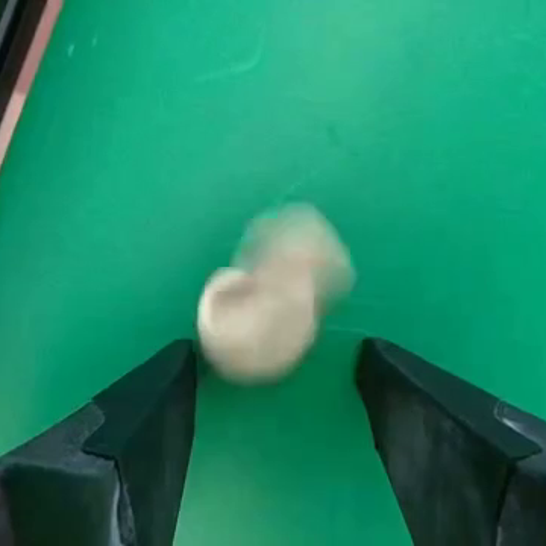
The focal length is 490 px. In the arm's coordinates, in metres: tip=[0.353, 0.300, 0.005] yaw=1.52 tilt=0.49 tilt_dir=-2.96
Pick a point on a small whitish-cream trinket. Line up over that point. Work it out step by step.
Small whitish-cream trinket: pixel (270, 296)
Going straight down, the gripper lands at: (279, 363)
Error right in the picture: about -0.002 m
Error up in the picture: about 0.014 m
Picture right, in the arm's axes = (cos(yaw), sin(yaw)) = (cos(1.52), sin(1.52)) = (0.051, 0.999)
Picture up, in the arm's axes = (-sin(yaw), cos(yaw)) = (-0.999, 0.051)
Move = error right * picture right + error up * picture up = -0.002 * (0.051, 0.999) + 0.014 * (-0.999, 0.051) = (-0.014, -0.001) m
New position = tip + move = (0.353, 0.300) + (-0.014, -0.001) = (0.339, 0.299) m
Distance to move = sqrt((-0.014)^2 + (-0.001)^2) = 0.014 m
Lined up before the move (within 0.02 m)? 0.014 < 0.02, so yes
